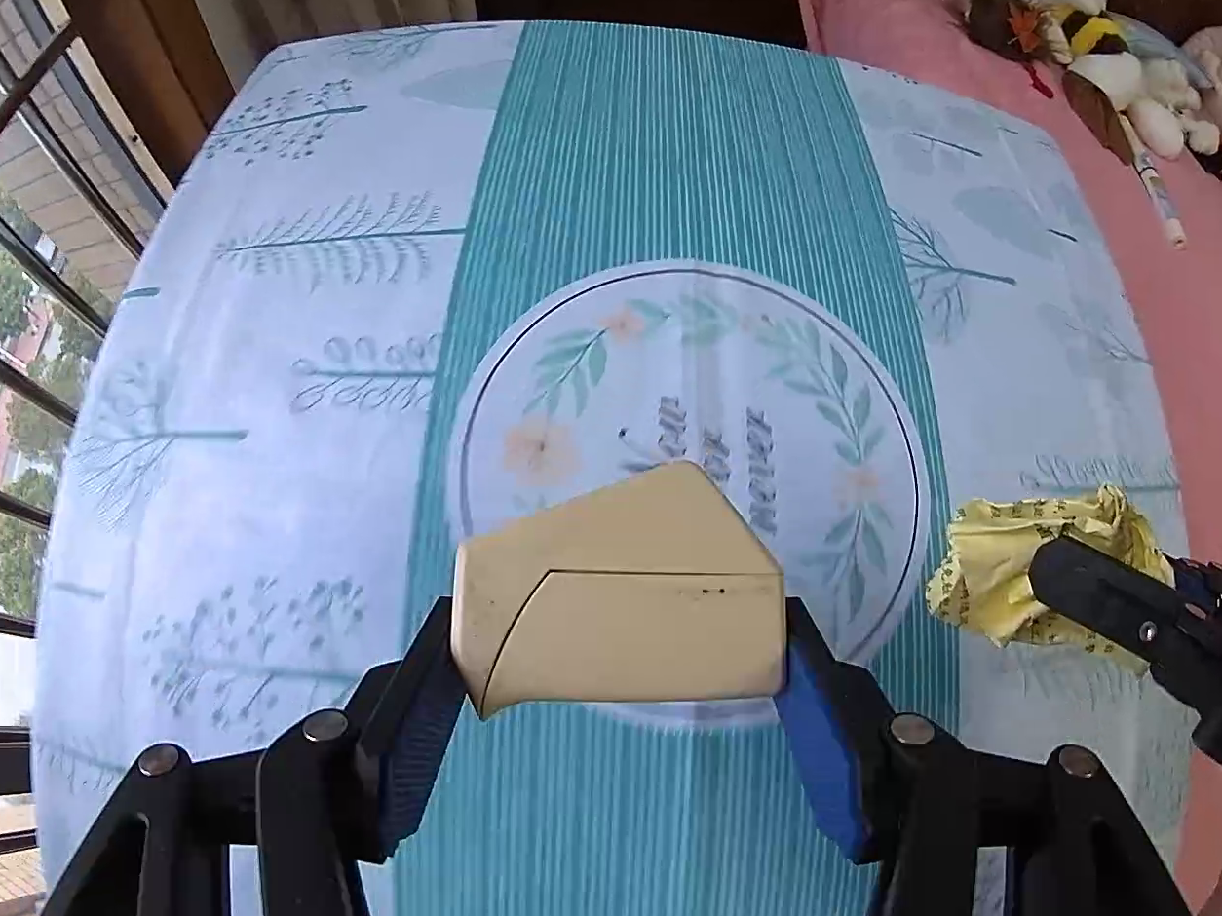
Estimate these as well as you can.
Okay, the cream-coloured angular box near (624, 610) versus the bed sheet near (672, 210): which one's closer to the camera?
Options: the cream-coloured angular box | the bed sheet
the cream-coloured angular box
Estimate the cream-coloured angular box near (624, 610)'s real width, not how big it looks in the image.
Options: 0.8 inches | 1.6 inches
1.6 inches
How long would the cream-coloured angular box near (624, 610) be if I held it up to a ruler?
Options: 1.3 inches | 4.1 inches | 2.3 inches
2.3 inches
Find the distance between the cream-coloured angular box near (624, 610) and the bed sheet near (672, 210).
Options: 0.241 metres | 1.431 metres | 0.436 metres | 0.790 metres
0.241 metres
